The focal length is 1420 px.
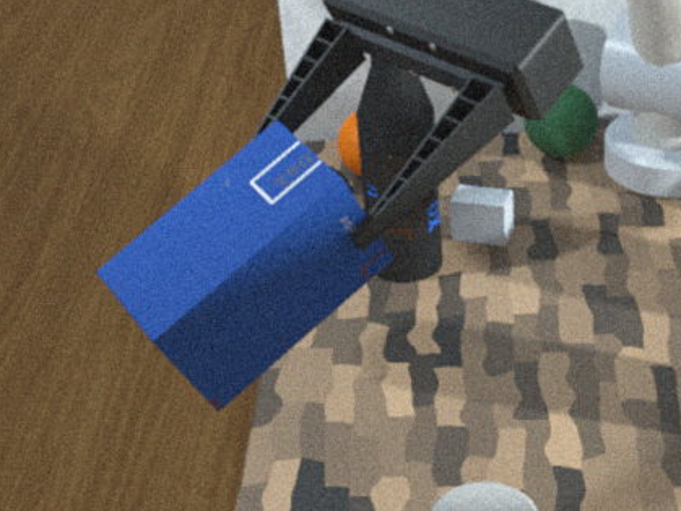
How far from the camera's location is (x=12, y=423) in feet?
7.726

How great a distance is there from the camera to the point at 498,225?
1153mm

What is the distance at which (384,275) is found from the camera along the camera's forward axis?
1134 mm

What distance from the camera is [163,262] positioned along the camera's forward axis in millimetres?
758

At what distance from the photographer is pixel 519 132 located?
52.19 inches

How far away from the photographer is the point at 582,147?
1.256m

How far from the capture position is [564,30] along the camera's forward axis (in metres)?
0.775

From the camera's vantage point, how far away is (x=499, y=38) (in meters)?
0.775

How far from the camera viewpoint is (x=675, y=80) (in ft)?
3.777
